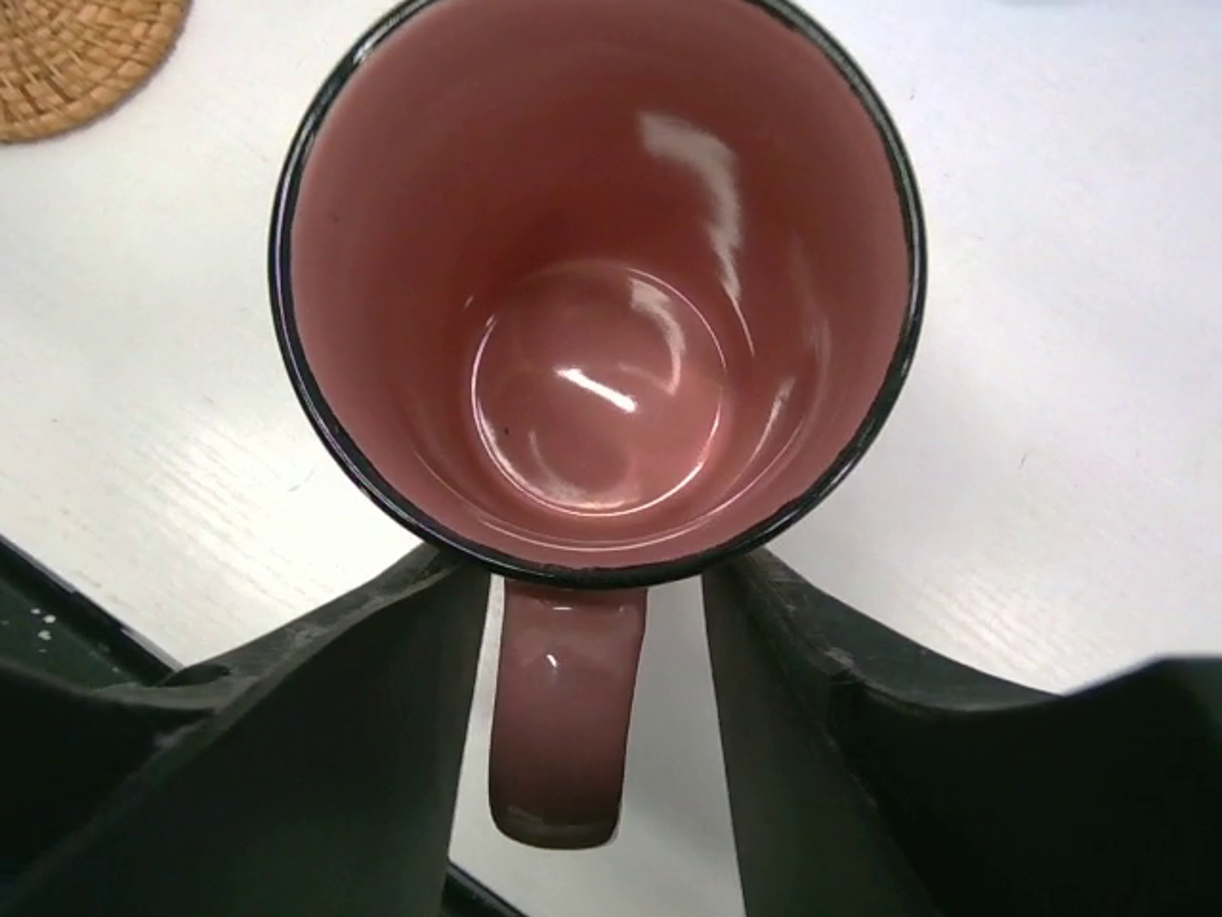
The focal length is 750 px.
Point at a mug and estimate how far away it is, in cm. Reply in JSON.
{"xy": [600, 243], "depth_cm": 14.3}
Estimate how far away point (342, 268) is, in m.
0.104
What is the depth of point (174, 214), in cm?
21.7
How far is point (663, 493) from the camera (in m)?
0.148
